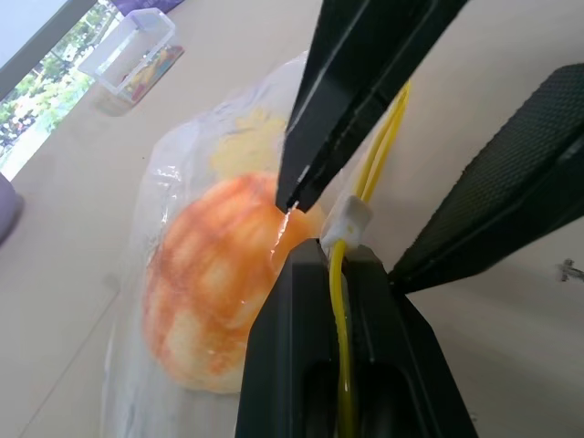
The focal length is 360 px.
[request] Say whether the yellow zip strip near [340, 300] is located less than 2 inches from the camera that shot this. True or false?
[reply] false
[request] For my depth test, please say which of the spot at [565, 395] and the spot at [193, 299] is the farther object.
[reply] That would be the spot at [193, 299].
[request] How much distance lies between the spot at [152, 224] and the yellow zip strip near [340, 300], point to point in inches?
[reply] Roughly 6.7 inches.
